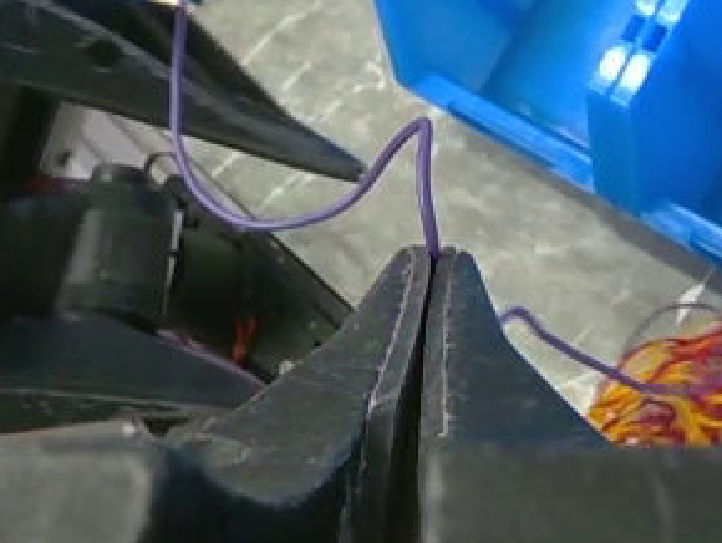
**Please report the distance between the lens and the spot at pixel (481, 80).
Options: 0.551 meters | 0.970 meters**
0.551 meters

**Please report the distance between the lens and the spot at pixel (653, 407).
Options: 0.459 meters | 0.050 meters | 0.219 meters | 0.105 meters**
0.459 meters

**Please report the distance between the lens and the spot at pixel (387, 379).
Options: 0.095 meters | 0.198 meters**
0.095 meters

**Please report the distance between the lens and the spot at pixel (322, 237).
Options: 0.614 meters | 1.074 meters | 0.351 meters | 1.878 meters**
0.614 meters

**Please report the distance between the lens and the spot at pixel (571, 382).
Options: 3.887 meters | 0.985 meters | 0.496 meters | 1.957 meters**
0.496 meters

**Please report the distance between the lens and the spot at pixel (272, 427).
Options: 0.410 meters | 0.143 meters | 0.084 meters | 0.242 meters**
0.084 meters

